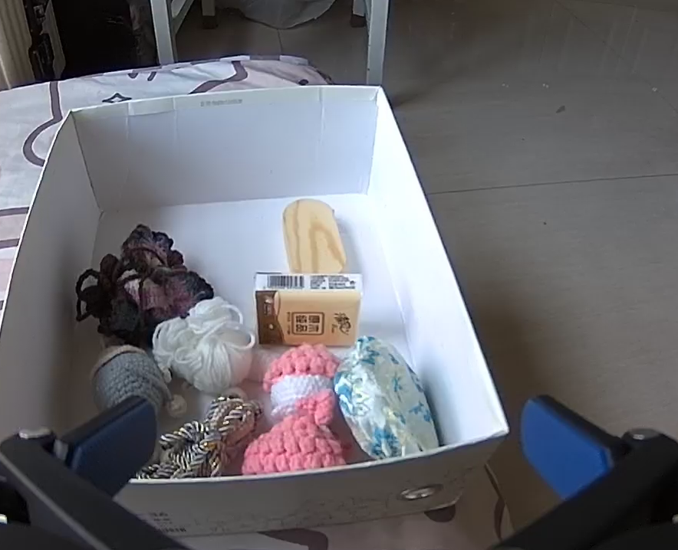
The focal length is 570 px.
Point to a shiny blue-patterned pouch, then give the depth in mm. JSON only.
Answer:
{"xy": [386, 411], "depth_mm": 318}

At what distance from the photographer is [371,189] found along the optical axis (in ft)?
1.644

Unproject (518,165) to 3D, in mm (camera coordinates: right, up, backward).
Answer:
(287, 172, -857)

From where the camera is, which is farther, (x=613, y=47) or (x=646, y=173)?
(x=613, y=47)

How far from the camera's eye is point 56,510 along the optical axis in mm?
61

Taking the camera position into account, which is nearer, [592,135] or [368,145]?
[368,145]

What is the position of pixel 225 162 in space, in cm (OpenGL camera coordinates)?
(-9.8, 9.8, -47.7)

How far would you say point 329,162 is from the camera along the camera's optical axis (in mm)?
488

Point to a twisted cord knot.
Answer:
(200,438)

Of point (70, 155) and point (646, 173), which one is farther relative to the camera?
point (646, 173)

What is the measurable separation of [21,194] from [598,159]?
858 millimetres

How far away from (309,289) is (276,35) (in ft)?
2.976

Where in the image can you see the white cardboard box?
(413, 220)

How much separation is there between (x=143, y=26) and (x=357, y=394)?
83.9cm

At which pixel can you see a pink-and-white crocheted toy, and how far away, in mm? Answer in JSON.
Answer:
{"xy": [300, 411], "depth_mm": 334}

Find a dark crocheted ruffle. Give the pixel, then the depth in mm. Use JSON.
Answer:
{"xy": [137, 285], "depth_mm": 387}

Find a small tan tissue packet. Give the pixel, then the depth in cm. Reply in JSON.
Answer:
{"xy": [307, 309], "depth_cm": 39.2}

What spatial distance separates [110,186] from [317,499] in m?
0.337

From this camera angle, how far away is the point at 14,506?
7.3 cm

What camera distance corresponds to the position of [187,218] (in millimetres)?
478

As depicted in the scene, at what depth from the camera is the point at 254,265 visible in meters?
0.444

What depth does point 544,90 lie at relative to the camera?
1.020 metres

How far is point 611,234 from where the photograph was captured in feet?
2.487
